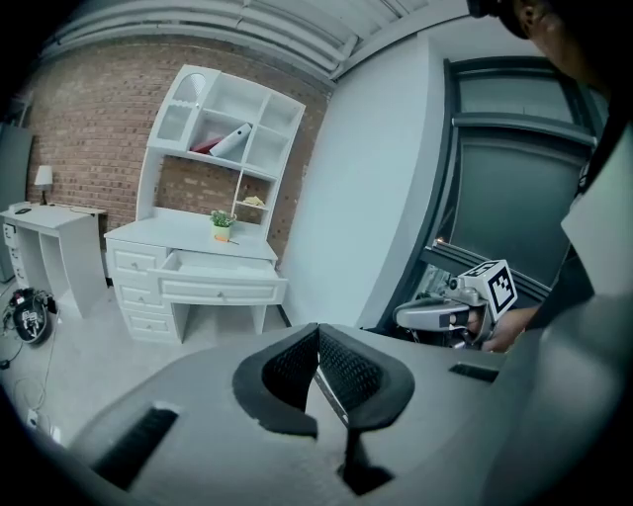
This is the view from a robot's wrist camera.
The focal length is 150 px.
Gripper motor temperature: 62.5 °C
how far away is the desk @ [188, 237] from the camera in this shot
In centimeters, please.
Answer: roughly 72.8 centimetres
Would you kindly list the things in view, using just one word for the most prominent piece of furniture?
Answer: Desk
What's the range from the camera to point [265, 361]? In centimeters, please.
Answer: roughly 5.5 centimetres
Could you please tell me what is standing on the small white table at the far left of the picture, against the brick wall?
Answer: A small lamp
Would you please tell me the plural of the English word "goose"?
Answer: Geese
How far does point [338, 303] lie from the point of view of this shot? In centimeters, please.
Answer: roughly 83.6 centimetres
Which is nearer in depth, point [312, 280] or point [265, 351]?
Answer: point [265, 351]
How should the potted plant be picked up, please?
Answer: Gently, by its pot, kept upright
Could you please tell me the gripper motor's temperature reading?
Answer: 62.5 °C
